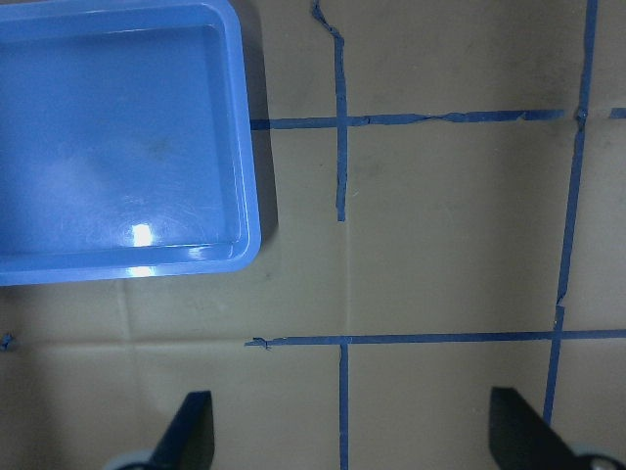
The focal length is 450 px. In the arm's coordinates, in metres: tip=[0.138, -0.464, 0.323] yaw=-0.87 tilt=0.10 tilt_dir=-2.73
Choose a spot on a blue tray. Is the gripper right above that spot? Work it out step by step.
Blue tray: at (127, 166)
Spot straight below the gripper: (335, 231)
Error right in the picture ≈ -0.214 m
Error up in the picture ≈ 0.072 m
Picture right, in the arm's axes = (cos(yaw), sin(yaw)) = (cos(-0.87), sin(-0.87)) = (0.645, -0.764)
Picture up, in the arm's axes = (-sin(yaw), cos(yaw)) = (0.764, 0.645)
Move = error right * picture right + error up * picture up = -0.214 * (0.645, -0.764) + 0.072 * (0.764, 0.645) = (-0.083, 0.210) m
Target = tip + move = (0.138, -0.464) + (-0.083, 0.210) = (0.055, -0.254) m
Length of the move = sqrt((-0.083)^2 + 0.210^2) = 0.226 m
Lined up (within 0.02 m)? 0.226 >= 0.02, so no
